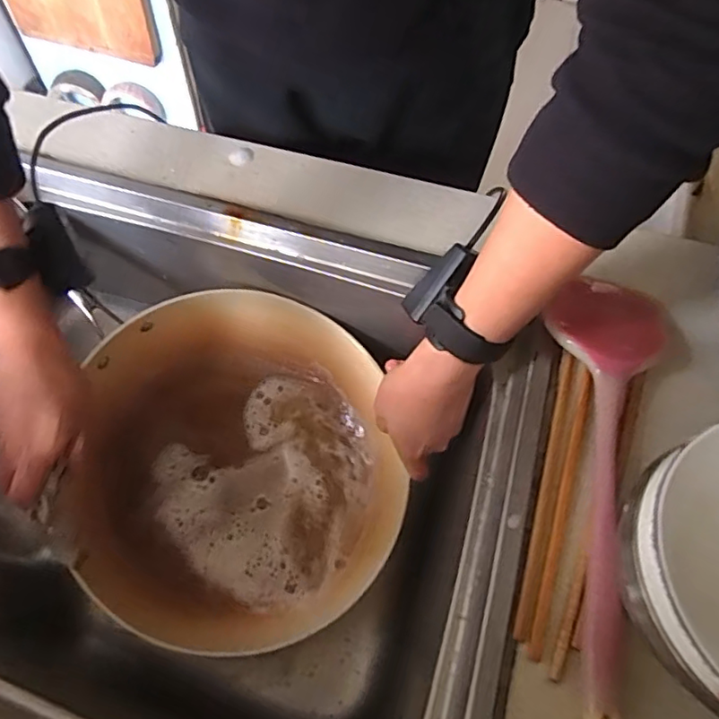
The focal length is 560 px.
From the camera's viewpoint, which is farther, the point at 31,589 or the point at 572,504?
the point at 31,589

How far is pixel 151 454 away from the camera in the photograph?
1.792 ft

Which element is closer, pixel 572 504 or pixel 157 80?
pixel 572 504

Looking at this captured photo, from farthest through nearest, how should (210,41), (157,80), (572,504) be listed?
(157,80)
(210,41)
(572,504)

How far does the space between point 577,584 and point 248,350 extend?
375mm

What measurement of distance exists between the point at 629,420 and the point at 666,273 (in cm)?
23.4

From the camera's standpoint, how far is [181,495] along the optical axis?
54.9cm

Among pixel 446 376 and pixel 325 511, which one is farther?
pixel 325 511

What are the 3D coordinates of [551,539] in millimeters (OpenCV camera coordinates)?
(122, 116, 389)

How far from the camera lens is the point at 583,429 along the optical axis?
423 millimetres

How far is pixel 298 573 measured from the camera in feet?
1.738

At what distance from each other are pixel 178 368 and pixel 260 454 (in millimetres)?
124

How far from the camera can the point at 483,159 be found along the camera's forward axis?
68.0cm

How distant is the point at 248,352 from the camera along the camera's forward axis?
60.3 centimetres

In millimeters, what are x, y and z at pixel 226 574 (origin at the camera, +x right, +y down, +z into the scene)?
(-129, 202, 526)

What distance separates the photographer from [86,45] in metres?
1.312

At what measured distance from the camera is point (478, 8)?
45.5cm

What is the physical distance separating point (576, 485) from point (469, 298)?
0.145 meters

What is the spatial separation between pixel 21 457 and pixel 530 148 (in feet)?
1.351

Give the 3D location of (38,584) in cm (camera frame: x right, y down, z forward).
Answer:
(-28.0, 19.4, 46.1)

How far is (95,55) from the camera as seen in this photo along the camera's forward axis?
1.336m

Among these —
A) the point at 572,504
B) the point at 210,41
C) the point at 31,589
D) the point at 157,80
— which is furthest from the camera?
the point at 157,80

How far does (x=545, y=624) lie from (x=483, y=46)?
45.3cm
